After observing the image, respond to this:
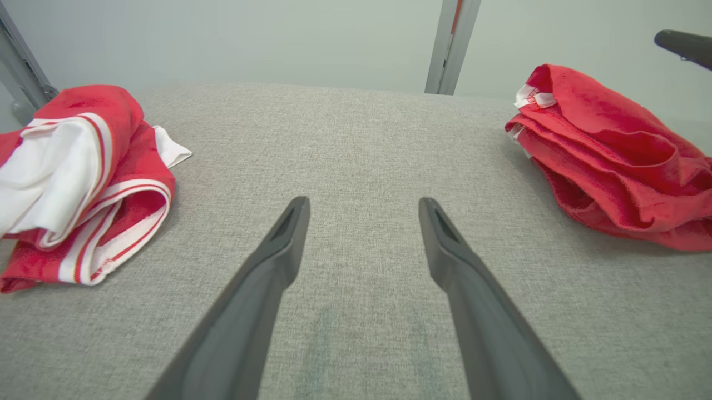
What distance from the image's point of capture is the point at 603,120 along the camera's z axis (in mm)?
201

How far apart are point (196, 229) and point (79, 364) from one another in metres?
0.088

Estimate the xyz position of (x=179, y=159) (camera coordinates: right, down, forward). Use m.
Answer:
(-0.153, -0.027, 0.228)

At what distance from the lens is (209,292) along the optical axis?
0.495 feet

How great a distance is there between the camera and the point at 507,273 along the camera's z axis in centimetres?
16.6

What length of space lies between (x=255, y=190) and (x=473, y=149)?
0.661 feet

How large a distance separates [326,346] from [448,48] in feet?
2.138

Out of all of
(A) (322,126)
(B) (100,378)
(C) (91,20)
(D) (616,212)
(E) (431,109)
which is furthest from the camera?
(C) (91,20)

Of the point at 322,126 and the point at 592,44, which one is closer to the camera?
the point at 322,126

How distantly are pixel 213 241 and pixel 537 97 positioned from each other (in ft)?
0.944

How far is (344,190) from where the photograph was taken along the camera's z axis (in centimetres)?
21.1

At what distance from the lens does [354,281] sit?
0.159 metres

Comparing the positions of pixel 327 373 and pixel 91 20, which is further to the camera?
pixel 91 20

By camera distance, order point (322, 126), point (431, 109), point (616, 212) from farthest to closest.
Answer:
point (431, 109) → point (322, 126) → point (616, 212)

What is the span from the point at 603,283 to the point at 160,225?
0.958ft

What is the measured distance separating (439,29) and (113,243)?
2.142 ft

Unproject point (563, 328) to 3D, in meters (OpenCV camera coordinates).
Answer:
(0.114, 0.077, 0.145)

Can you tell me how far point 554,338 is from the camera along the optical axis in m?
0.141

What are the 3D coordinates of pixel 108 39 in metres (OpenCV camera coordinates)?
(-0.578, -0.353, 0.591)

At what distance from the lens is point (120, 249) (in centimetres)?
16.1

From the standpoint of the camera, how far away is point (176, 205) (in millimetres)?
193

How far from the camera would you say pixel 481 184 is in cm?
22.3

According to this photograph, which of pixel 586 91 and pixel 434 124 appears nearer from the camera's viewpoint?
pixel 586 91
